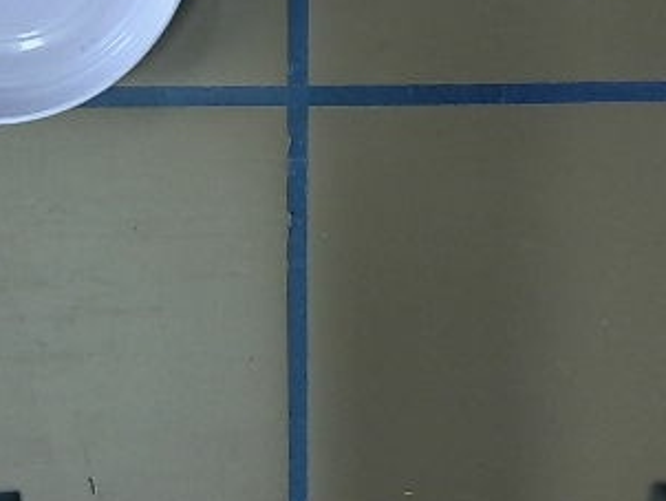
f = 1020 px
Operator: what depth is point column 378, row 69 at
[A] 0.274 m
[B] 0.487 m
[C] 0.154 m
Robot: B
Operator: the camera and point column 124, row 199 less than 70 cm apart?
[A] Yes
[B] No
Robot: A
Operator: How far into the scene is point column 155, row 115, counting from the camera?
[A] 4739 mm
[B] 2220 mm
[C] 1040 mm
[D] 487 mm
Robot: D
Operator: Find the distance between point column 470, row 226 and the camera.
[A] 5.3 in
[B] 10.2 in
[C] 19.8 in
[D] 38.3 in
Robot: C
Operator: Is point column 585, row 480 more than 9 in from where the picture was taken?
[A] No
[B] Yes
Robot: B
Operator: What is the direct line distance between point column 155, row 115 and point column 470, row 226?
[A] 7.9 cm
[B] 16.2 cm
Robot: B
